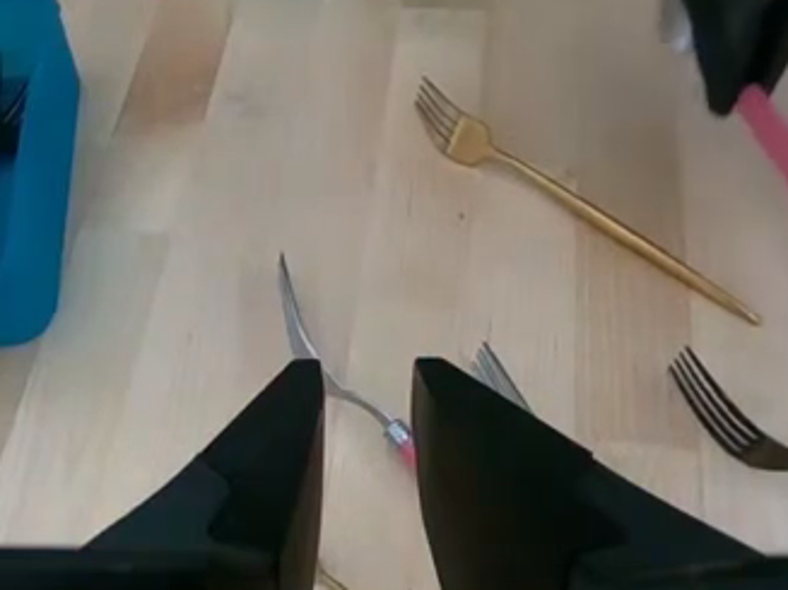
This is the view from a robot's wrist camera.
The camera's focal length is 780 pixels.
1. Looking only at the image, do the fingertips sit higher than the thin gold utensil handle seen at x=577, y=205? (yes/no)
No
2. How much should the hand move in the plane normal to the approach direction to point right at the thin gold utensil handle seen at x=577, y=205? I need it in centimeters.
12.0 cm right, 4.6 cm down
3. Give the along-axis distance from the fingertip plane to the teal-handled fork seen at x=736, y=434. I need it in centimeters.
16.2 cm
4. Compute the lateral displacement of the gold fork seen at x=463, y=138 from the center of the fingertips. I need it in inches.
2.8 in right
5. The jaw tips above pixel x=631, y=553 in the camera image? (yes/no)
Yes
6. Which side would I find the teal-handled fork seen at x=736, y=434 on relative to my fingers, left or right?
Right
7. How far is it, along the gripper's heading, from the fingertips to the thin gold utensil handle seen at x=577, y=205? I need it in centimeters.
24.7 cm
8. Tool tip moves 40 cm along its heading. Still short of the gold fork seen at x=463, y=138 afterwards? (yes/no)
No
